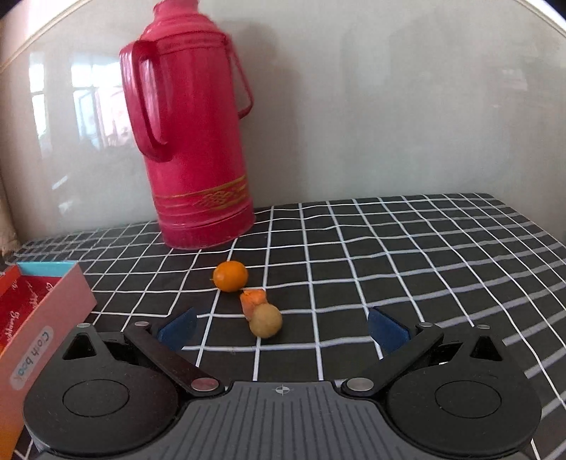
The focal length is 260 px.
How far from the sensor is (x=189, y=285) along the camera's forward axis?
0.272 metres

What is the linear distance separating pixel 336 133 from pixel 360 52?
157mm

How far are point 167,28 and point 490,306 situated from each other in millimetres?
457

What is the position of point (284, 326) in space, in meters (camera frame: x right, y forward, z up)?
(0.006, 0.210, -0.068)

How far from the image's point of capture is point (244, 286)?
26.1 cm

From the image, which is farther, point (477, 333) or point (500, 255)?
point (500, 255)

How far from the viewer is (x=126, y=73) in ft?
0.678

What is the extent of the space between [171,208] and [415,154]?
41.8 centimetres

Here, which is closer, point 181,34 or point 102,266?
point 181,34

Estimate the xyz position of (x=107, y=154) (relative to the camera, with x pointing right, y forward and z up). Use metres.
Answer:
(-0.332, 0.419, 0.174)

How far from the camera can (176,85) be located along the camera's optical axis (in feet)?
0.805

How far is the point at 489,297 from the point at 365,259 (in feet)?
0.482

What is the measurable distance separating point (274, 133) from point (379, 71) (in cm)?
21.7

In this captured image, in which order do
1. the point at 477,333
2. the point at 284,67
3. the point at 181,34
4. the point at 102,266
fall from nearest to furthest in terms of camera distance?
the point at 477,333 → the point at 181,34 → the point at 102,266 → the point at 284,67

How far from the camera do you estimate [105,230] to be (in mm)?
449

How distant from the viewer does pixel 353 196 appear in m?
0.458

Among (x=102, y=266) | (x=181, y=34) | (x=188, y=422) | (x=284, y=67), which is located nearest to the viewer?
(x=188, y=422)

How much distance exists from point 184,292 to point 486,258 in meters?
0.354

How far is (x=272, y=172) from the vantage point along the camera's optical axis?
0.441m

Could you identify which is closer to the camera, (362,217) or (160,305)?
(160,305)

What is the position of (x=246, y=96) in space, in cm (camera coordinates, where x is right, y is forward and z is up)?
(-4.7, 35.8, 22.3)

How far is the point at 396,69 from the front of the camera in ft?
1.150

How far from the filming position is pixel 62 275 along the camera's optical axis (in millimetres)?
228
